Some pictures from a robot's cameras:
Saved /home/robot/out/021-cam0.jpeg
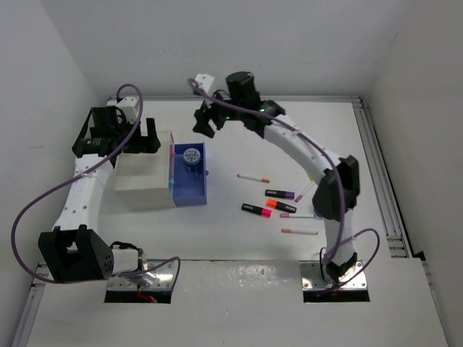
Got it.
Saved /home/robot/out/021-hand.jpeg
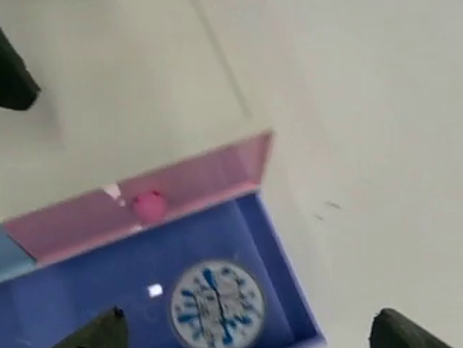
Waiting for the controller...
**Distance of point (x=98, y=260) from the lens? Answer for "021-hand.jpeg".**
roughly 42.9 centimeters

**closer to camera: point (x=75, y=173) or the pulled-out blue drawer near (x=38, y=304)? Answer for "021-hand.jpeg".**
point (x=75, y=173)

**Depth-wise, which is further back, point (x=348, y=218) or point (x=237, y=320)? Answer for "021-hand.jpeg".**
point (x=348, y=218)

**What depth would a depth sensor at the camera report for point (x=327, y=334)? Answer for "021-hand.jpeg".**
roughly 41.1 centimeters

